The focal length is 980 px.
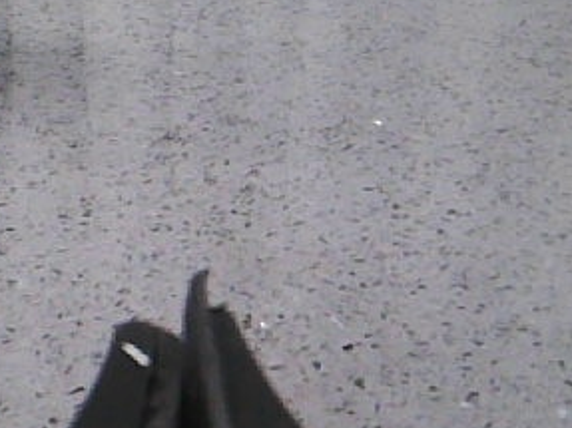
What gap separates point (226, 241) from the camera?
0.261 metres

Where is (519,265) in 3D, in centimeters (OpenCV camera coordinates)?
(5.9, 1.3, 26.3)

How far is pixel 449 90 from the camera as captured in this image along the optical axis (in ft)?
1.129

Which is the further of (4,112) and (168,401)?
(4,112)

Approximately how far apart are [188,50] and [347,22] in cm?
6.9

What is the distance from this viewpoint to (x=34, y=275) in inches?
9.51

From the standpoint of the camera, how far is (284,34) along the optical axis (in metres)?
0.376

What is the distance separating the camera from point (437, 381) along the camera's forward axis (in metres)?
0.224

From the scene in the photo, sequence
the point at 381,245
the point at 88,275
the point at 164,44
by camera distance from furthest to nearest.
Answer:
the point at 164,44, the point at 381,245, the point at 88,275

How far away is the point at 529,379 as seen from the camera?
0.228 meters

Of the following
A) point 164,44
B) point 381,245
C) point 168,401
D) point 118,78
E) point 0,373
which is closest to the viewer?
point 168,401

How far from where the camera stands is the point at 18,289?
237 millimetres

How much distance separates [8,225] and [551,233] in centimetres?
14.5

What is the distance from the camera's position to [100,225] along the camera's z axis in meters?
0.262

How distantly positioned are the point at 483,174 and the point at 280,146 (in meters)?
0.060

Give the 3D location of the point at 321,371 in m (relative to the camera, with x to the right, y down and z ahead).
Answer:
(0.007, 0.034, 0.223)

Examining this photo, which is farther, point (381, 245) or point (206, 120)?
point (206, 120)

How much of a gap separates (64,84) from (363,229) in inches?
4.83

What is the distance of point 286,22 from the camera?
0.386 metres

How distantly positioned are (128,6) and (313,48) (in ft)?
0.264

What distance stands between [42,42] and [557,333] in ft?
0.691

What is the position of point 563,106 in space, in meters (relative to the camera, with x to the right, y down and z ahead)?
(0.091, -0.036, 0.339)
